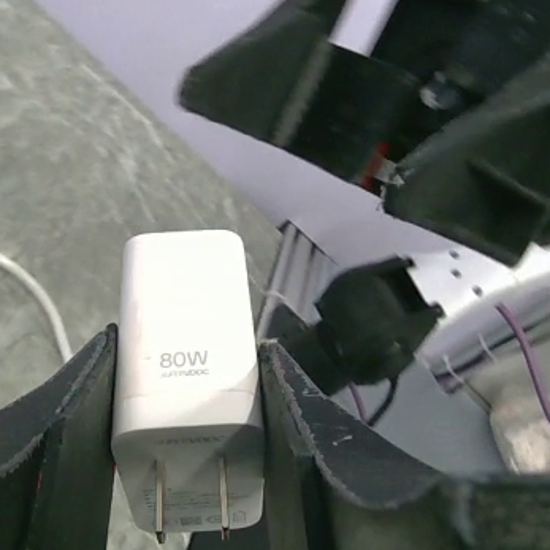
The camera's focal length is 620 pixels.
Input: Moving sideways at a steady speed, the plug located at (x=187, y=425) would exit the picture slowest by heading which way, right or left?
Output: Right
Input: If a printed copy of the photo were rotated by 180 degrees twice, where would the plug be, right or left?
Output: Left
